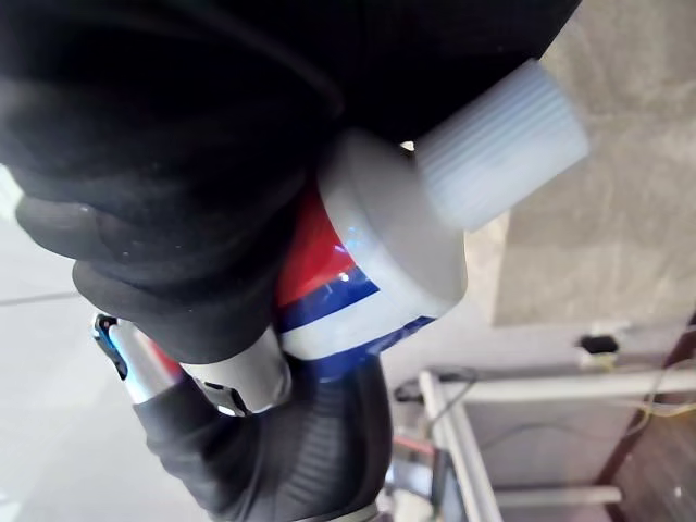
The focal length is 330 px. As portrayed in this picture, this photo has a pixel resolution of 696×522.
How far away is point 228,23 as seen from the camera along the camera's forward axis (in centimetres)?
4.4

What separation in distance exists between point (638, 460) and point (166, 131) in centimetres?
152.0

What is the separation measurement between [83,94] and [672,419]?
1.371m

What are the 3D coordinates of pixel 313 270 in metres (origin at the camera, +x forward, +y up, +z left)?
(0.064, 0.001, 0.005)

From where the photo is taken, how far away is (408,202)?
70mm

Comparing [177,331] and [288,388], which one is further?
[288,388]

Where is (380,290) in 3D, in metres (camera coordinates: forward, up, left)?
(0.067, -0.004, -0.008)

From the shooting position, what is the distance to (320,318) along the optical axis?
7.1 centimetres

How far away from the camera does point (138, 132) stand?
4.7 cm

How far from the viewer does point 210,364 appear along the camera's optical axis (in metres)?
0.072

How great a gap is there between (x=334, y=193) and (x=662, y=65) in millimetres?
181

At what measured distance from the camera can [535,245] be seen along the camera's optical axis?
196mm

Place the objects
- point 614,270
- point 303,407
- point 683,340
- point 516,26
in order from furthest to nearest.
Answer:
1. point 683,340
2. point 614,270
3. point 303,407
4. point 516,26

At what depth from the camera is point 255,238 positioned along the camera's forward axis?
0.185ft

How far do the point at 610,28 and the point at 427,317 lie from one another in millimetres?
153

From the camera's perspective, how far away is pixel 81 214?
2.23 inches

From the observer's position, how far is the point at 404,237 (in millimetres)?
66

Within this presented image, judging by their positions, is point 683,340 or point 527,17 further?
point 683,340

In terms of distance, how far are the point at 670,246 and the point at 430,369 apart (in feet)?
2.723

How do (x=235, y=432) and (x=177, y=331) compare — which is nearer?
(x=177, y=331)

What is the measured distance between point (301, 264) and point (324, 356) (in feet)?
0.084

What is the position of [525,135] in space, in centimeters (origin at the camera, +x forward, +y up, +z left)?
(6.0, 2.5, -3.4)

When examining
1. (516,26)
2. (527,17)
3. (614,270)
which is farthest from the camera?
(614,270)
